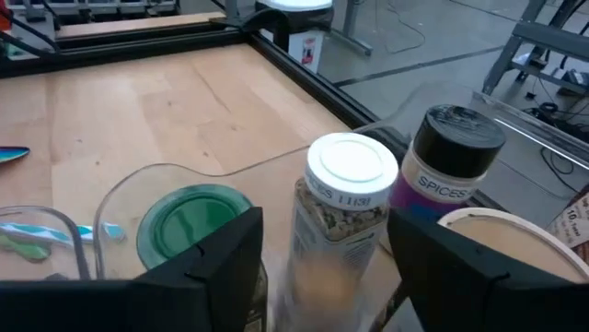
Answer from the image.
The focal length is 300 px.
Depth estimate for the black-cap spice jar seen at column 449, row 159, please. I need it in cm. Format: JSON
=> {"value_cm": 16.4}
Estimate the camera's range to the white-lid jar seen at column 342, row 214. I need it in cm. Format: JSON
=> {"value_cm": 13.8}
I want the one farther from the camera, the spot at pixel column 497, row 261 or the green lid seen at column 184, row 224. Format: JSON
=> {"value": "green lid seen at column 184, row 224"}
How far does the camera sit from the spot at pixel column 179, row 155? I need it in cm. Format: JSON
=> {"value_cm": 30.2}
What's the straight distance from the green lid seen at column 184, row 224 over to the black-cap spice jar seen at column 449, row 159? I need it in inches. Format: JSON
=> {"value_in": 5.5}
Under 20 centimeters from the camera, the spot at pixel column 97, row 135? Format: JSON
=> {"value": false}
